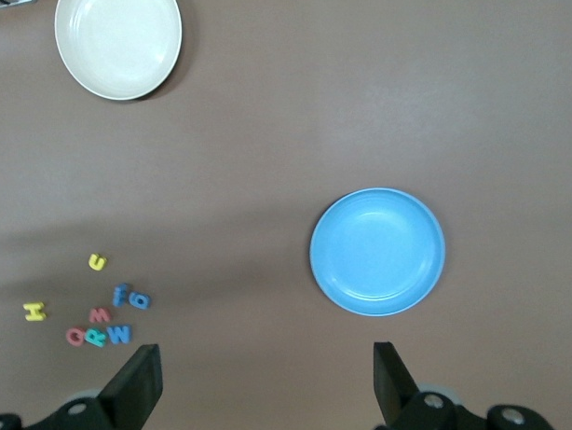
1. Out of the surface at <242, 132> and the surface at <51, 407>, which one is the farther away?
the surface at <51, 407>
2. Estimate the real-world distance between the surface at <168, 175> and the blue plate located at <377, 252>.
35.4 centimetres
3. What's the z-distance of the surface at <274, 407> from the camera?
62.3 centimetres
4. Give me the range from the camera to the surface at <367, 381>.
59.6 centimetres
